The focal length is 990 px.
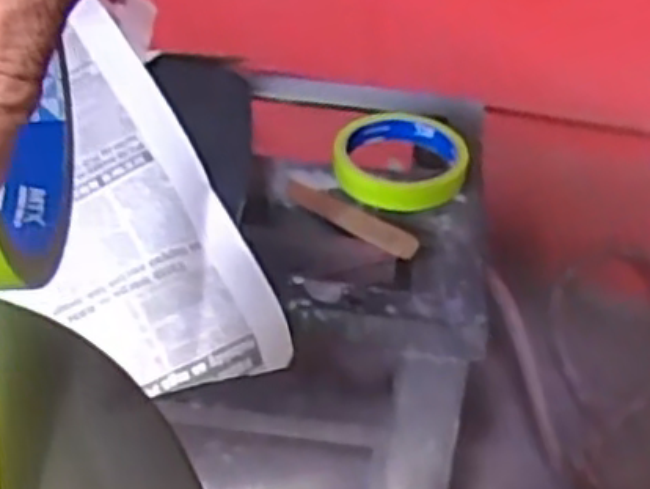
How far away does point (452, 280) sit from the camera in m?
0.608

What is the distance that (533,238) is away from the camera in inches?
39.96

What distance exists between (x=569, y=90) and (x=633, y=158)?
11.1 cm

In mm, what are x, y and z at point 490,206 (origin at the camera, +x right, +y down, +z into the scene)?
(166, -37, 996)

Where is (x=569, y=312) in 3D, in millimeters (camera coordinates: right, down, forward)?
(260, 72, 1048)

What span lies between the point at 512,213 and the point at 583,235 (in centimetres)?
8.1

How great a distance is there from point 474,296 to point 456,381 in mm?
53

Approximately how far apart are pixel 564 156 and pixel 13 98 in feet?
2.743

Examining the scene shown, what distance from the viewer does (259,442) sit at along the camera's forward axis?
915 millimetres

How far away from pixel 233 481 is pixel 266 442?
0.048m

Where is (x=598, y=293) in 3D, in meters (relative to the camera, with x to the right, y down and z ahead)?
(0.291, 0.052, 1.045)

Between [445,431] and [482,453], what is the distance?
1.130ft

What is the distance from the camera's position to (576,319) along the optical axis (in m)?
1.052

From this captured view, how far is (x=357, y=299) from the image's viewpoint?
58.3 centimetres

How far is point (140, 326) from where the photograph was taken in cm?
55.4

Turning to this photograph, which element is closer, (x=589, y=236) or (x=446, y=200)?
(x=446, y=200)

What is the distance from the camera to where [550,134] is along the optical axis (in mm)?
964

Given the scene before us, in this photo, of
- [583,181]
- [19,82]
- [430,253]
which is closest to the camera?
[19,82]

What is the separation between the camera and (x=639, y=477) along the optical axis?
3.031ft

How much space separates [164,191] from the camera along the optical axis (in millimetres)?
583

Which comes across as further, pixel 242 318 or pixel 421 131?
pixel 421 131

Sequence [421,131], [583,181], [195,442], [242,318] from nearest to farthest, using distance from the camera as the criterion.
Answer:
[242,318], [421,131], [195,442], [583,181]

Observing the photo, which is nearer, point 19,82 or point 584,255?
point 19,82
